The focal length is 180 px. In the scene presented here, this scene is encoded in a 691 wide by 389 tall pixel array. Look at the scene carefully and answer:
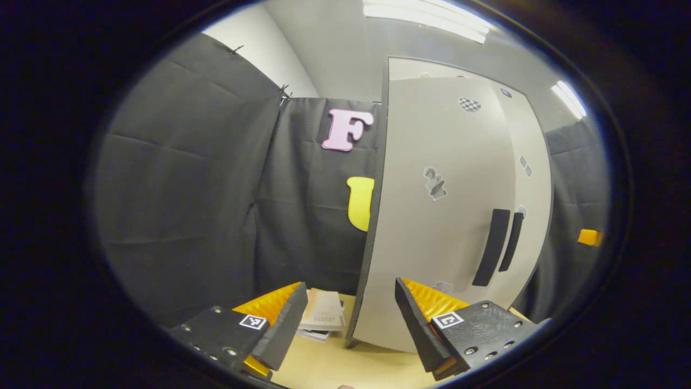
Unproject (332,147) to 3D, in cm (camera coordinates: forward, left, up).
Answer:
(98.1, 8.3, 33.1)

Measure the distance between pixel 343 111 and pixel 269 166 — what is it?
0.625m

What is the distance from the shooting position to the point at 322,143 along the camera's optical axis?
982mm

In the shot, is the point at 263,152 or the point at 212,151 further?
the point at 263,152

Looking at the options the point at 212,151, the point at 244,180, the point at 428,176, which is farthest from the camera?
the point at 244,180

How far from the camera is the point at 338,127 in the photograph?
99.2cm

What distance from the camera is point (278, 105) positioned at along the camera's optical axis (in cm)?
100.8

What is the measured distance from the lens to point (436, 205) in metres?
0.275

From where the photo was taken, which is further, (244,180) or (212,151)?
(244,180)

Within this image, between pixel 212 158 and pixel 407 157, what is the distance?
76.7 centimetres

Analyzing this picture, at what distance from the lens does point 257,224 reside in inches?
36.42

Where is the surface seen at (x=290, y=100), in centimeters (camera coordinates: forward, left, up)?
(104.7, 41.3, 81.3)

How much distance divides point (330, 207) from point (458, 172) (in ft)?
2.405

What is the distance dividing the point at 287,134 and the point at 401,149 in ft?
3.011

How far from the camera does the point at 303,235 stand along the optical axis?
0.912 metres

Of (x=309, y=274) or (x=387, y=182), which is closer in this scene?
(x=387, y=182)

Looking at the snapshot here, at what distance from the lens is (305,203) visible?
93.7cm

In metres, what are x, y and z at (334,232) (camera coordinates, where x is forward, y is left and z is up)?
(0.911, 0.061, -0.215)

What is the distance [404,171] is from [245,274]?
1010 millimetres

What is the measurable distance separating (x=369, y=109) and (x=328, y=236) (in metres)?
0.936

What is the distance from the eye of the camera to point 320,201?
0.936 metres

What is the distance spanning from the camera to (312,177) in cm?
95.6

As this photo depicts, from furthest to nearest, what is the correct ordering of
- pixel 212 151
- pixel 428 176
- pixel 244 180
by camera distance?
pixel 244 180 → pixel 212 151 → pixel 428 176
